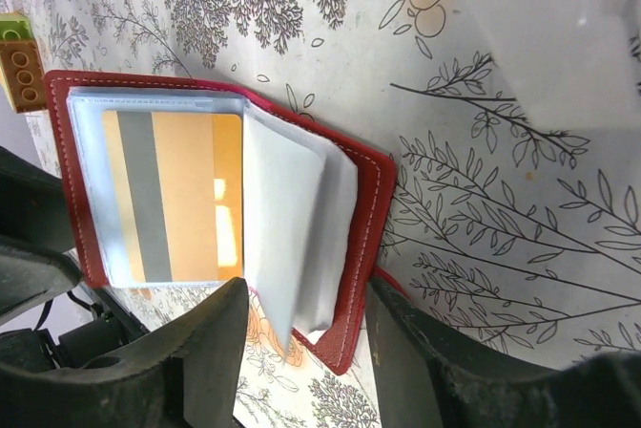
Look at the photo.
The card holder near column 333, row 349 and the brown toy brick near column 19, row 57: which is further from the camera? the brown toy brick
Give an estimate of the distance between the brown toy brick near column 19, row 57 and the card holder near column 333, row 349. ~399 millimetres
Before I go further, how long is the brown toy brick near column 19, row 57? ~62 millimetres
